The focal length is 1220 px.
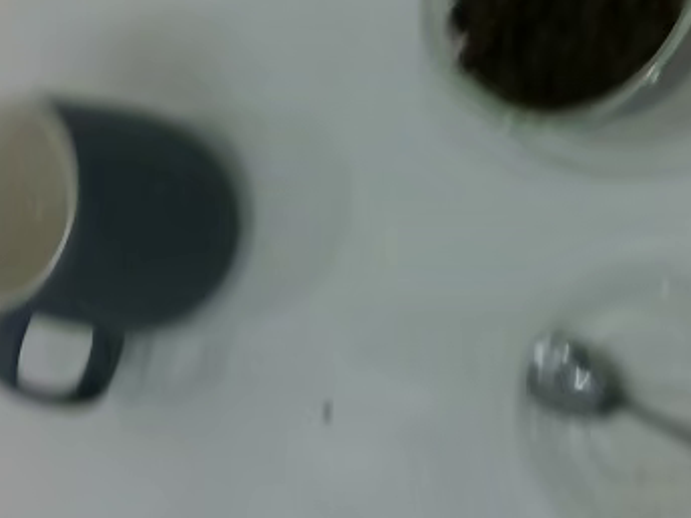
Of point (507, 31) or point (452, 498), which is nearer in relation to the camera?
point (507, 31)

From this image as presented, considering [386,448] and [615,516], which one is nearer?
[615,516]

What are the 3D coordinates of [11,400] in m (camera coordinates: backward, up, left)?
(-0.568, -0.065, 0.154)

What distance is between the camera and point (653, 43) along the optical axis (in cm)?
32.5

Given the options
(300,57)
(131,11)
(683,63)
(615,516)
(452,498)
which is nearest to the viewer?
(683,63)

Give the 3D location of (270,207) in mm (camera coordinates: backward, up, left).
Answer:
(-490, 20, 30)

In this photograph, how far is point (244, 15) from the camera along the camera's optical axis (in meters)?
0.51

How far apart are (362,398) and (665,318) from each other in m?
0.12

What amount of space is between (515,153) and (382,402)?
104 mm

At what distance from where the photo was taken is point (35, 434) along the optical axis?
55.6 centimetres

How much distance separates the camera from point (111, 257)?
43.8 centimetres

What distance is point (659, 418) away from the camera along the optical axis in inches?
15.28

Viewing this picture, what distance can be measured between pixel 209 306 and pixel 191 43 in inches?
4.43

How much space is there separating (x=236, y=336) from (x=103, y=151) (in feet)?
0.32

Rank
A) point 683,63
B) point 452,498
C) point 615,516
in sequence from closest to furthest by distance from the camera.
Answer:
1. point 683,63
2. point 615,516
3. point 452,498

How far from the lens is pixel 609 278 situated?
40.3 centimetres

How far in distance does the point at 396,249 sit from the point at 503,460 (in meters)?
0.09

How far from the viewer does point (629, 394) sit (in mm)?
394

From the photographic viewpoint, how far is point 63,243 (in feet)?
1.39

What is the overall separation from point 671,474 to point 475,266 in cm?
10.0

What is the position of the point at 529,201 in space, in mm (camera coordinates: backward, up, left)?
(-423, 20, -64)

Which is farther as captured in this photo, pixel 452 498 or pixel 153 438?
pixel 153 438

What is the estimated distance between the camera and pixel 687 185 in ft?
1.28
